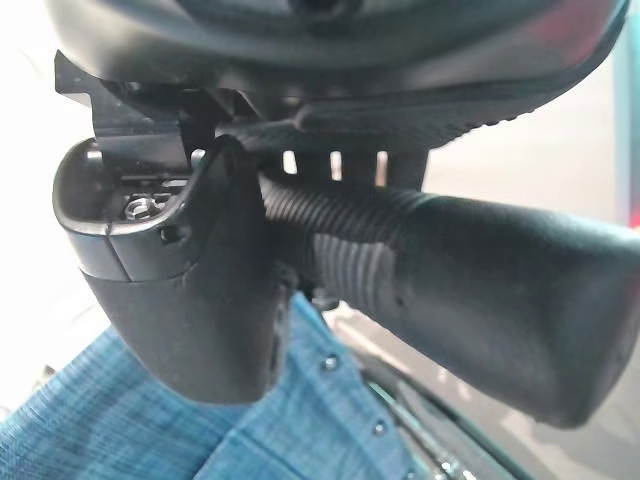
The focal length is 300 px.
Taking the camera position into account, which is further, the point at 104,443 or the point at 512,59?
the point at 104,443

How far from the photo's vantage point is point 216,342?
0.078m

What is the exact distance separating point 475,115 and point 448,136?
17 mm

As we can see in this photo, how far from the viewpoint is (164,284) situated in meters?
0.065

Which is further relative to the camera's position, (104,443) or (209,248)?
(104,443)

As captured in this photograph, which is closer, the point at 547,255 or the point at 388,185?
the point at 547,255

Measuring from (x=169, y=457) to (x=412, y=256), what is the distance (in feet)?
0.424

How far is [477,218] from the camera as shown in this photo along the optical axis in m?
0.065

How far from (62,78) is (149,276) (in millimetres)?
40

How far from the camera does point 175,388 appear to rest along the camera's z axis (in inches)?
3.32

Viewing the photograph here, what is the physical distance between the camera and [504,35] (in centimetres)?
4.7

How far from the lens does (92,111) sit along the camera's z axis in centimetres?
5.8

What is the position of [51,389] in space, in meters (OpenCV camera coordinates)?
(-0.078, 0.041, 0.087)

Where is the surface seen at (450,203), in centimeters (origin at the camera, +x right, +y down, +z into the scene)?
(3.1, -1.1, 7.0)

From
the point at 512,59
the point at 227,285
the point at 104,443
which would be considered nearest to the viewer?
the point at 512,59

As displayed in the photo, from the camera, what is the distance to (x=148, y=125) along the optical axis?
6.0 cm

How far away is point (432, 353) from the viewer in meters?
0.069

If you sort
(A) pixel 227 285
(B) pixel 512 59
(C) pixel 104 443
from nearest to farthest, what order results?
(B) pixel 512 59 → (A) pixel 227 285 → (C) pixel 104 443

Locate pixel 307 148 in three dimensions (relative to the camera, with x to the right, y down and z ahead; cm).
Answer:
(-0.3, -2.8, 8.2)

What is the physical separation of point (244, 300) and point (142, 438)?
0.081m

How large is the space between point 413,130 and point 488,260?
36 millimetres

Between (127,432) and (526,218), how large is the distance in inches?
5.48

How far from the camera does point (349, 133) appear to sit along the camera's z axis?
7.7 centimetres
